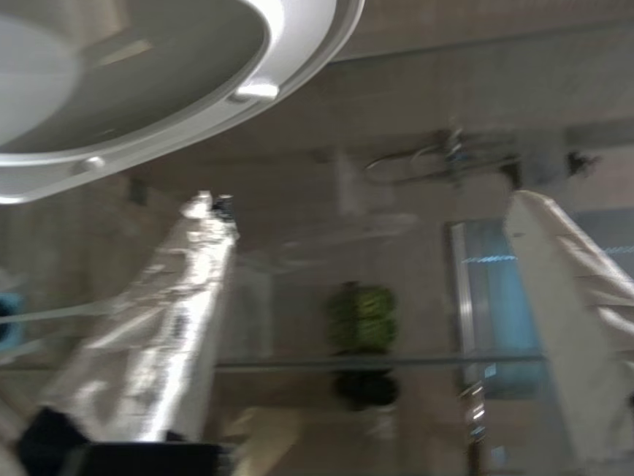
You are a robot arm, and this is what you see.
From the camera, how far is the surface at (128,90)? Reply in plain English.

About 430 millimeters.

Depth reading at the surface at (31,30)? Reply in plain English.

349 millimeters.

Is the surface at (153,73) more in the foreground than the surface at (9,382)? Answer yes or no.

yes

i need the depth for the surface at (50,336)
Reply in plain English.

Somewhere near 881 millimeters.

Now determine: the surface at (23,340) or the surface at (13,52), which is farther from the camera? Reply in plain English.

My answer is the surface at (23,340).

